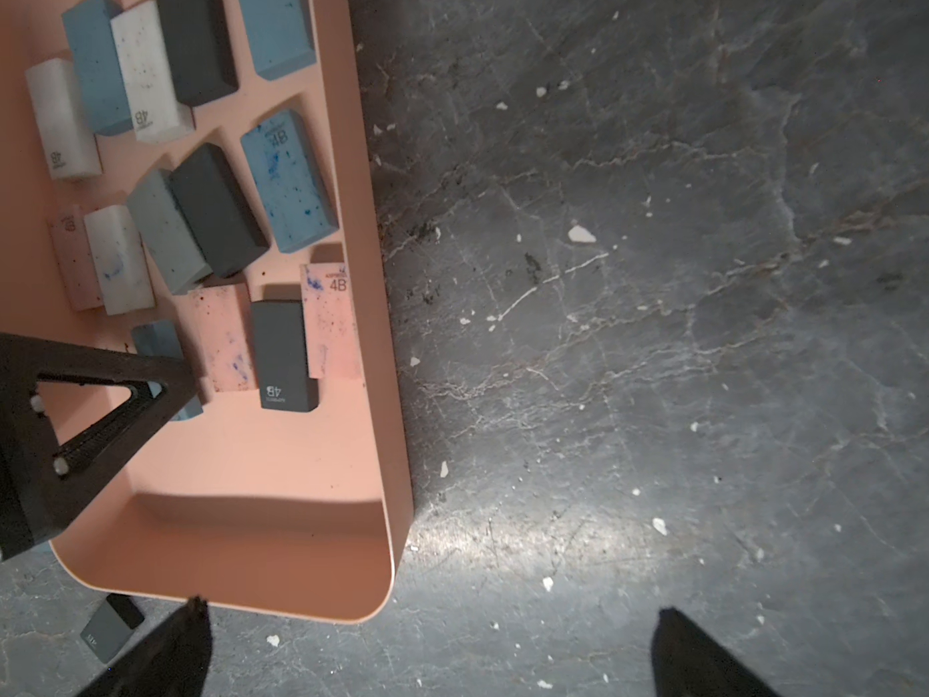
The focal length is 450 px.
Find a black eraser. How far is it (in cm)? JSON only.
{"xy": [212, 202], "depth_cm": 18.7}
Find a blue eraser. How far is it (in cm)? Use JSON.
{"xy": [279, 150], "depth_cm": 17.5}
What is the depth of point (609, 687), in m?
0.19
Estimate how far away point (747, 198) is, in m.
0.14
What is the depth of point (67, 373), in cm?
16.6
